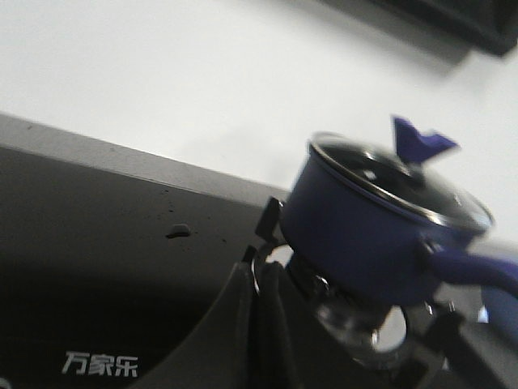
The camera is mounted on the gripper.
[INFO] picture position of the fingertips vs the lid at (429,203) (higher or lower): lower
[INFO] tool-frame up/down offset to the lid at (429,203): 48 mm down
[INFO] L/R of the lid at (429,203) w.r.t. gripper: right
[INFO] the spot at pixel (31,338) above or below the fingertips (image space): below
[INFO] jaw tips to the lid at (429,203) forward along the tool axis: 170 mm
